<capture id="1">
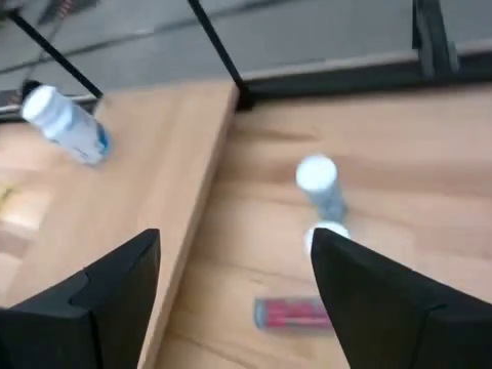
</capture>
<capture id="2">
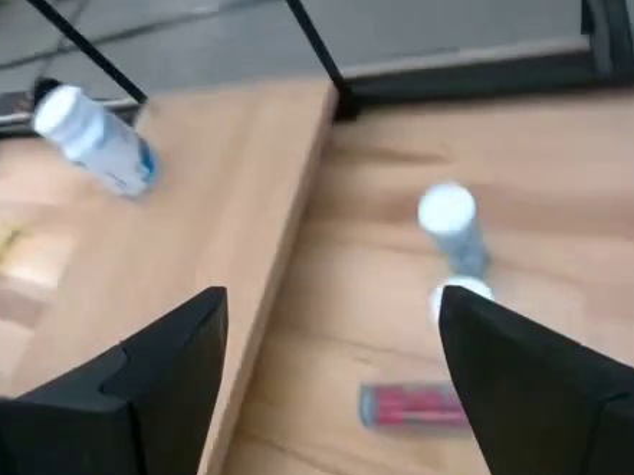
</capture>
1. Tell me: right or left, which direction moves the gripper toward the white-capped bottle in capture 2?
right
